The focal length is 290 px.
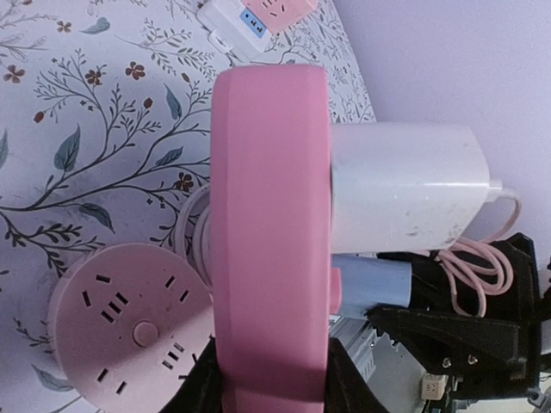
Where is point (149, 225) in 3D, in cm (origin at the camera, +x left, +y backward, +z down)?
(8.2, -18.3, 1.5)

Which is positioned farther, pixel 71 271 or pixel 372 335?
pixel 372 335

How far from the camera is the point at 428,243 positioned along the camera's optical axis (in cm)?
8.8

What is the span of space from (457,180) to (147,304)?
14.9 centimetres

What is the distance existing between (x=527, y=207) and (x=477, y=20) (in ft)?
1.418

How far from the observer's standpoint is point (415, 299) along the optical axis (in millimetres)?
152

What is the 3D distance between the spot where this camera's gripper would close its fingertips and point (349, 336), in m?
0.297

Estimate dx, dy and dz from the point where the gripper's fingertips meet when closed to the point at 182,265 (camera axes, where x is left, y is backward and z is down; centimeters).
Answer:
(5.3, -6.8, -1.6)

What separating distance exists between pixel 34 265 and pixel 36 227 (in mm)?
21

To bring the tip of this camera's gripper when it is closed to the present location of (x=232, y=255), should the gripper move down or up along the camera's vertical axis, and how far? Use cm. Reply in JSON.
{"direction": "up", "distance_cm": 3.9}

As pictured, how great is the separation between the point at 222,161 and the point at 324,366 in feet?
0.194

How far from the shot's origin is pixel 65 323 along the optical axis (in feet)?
0.344

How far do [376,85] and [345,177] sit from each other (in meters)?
0.681

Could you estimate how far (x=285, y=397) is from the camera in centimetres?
6.8

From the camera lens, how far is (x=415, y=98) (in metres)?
0.593

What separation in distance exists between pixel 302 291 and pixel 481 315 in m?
0.139

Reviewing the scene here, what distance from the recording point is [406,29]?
57.2 centimetres

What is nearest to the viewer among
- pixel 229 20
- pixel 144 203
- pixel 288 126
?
pixel 288 126

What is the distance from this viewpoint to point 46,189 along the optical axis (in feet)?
0.438

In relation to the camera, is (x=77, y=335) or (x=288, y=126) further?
(x=77, y=335)

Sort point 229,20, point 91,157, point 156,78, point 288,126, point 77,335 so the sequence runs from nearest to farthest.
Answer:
point 288,126 < point 77,335 < point 91,157 < point 156,78 < point 229,20

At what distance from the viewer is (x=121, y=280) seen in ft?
0.433

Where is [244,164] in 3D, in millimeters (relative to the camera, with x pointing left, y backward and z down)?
(7, -68, -9)

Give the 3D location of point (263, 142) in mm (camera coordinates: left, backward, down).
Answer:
(2, -68, -14)

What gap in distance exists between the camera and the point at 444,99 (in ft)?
1.807

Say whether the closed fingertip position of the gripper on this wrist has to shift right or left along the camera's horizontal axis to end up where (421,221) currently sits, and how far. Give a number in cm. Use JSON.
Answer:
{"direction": "right", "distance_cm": 4.2}

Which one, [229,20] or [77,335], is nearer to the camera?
[77,335]
